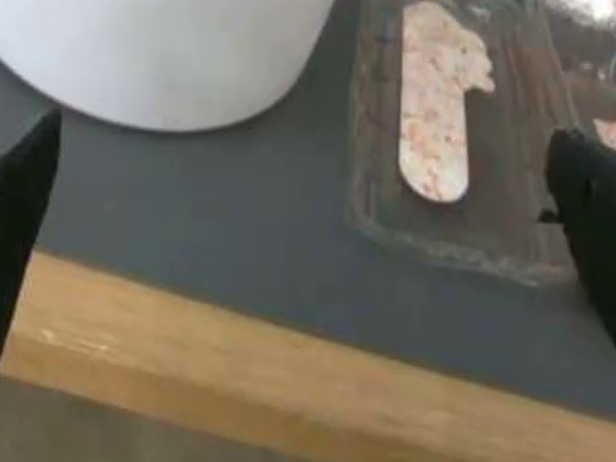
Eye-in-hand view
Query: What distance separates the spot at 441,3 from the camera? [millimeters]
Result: 413mm
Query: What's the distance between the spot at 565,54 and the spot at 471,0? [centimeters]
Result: 7.4cm
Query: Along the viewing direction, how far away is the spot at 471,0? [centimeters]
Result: 42.3cm
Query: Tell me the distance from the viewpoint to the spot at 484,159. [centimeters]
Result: 34.3cm
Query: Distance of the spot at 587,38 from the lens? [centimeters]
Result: 46.5cm
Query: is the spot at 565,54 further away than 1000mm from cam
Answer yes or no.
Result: no
